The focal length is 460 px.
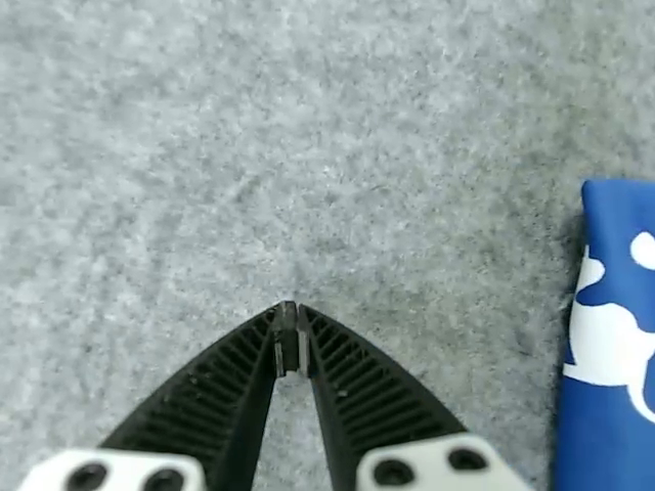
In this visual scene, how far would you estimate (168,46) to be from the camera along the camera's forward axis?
0.126 meters

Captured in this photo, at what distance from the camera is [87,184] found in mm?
126

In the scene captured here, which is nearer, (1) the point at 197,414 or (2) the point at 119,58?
(1) the point at 197,414

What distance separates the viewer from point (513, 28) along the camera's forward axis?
0.134 m

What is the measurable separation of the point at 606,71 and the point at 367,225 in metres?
0.084

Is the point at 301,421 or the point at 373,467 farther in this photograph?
the point at 301,421

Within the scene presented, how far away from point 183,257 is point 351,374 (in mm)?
59

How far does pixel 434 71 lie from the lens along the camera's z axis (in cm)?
13.3

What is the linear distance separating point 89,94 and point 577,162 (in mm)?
139

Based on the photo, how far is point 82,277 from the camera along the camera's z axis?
12.7 centimetres

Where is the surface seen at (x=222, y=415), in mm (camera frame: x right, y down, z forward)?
(-17, 33, 87)

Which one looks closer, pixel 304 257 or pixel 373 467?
pixel 373 467

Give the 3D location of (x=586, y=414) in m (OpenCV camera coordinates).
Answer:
(0.075, 0.048, 0.129)

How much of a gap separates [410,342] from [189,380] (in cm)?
6.7

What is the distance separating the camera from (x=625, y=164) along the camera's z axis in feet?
0.457

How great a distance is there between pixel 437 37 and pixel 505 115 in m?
0.029

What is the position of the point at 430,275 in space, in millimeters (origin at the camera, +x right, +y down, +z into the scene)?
(33, 11, 136)

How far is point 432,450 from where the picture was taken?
0.075 meters

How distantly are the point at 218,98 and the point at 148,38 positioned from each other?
24 mm

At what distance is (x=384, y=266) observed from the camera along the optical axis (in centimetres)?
13.4

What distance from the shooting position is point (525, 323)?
0.139 metres
